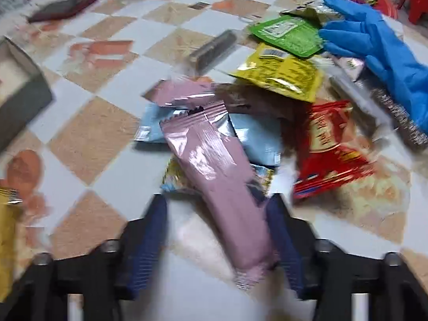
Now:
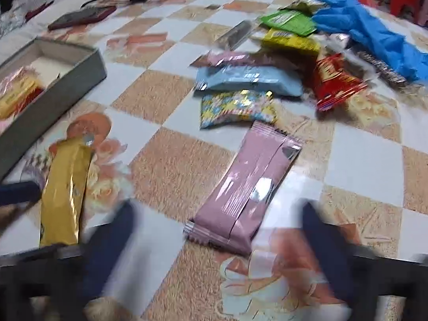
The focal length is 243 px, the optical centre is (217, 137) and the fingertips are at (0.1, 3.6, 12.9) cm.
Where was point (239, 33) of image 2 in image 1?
[216, 49]
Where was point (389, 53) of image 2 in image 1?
[413, 95]
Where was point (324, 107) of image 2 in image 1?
[304, 192]
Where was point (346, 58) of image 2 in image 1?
[355, 104]
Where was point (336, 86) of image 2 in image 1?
[327, 164]
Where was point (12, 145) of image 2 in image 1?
out of view
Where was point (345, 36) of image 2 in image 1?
[359, 63]
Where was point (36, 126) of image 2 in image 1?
out of view
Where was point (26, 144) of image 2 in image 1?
out of view
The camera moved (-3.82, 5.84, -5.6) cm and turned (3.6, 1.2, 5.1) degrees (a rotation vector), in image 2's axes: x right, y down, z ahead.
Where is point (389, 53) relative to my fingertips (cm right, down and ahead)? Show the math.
Match in image 1: (413, 95)
Lens distortion: too large to triangulate
Estimated depth ≈ 22.0 cm
Right of the camera ≈ 20.2 cm
Down from the camera ≈ -9.8 cm
Offset = (right, down, depth) − fingertips = (20.2, -9.8, 22.0) − (0.1, 3.6, 12.9) = (20.1, -13.4, 9.1) cm
Between the fingers? no
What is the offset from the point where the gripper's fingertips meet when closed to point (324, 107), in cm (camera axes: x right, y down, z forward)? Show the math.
Match in image 1: (304, 192)
Lens distortion: small
With the camera's turn undone = (304, 192) rotated by (-3.6, -1.2, -5.1) degrees = (305, 200)
Shift in y = 200 − 107 = 93 px
Pixels from centre = 200 − 137 = 63 px
Depth = (focal length × move down − pixels from centre × move ahead) / shift = (243 × 5.84 − 63 × (-5.6)) / 93 = (1419.12 − (-352.8)) / 93 = 1771.92 / 93 = 19.1 cm
Right of the camera ≈ 9.1 cm
Down from the camera ≈ -2.5 cm
Offset = (right, down, depth) − fingertips = (9.1, -2.5, 19.1) − (0.1, 3.6, 12.9) = (9.0, -6.1, 6.2) cm
Between the fingers? no
